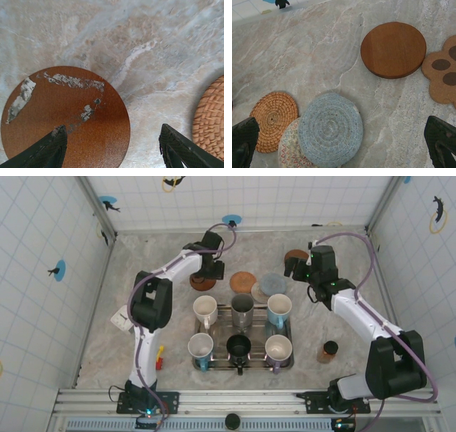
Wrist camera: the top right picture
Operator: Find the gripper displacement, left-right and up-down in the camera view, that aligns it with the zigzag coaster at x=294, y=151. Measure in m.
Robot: 0.072 m to the left; 0.168 m down.
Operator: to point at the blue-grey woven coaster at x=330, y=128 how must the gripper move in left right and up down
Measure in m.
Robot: 0.014 m to the left; 0.130 m down.
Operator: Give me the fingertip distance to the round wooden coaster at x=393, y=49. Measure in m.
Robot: Around 0.224 m.
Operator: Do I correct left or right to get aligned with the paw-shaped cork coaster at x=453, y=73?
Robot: Right.
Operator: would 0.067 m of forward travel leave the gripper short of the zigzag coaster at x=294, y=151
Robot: Yes.
